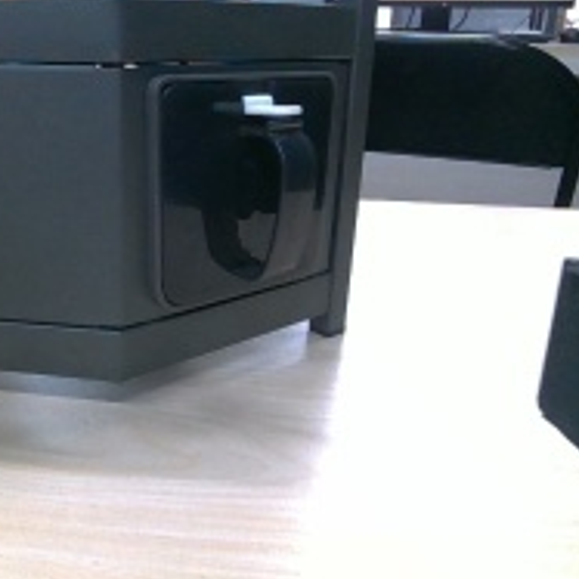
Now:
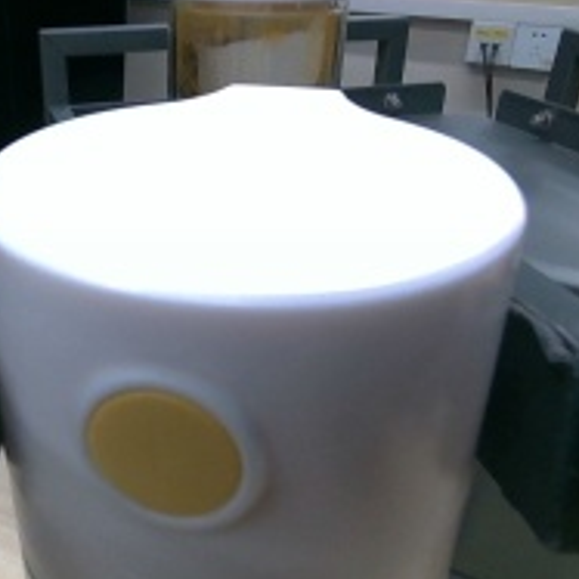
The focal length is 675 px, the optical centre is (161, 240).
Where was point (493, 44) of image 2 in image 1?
hidden
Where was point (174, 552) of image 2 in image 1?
out of view
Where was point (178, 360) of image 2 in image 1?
out of view
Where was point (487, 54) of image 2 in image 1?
hidden
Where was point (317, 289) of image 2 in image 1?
out of view
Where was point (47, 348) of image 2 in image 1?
out of view
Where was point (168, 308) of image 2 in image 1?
out of view
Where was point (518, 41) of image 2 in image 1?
hidden
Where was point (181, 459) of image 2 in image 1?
out of view
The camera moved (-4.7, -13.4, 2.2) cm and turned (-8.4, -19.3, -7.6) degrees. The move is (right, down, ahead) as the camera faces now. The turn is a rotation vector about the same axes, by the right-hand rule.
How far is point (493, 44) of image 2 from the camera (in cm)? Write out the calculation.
Same point in image 1: hidden, so can't triangulate
Depth by eye ~ 139.4 cm
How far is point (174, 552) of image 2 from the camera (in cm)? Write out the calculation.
Same point in image 1: out of view, so can't triangulate
Depth by eye ~ 6.8 cm
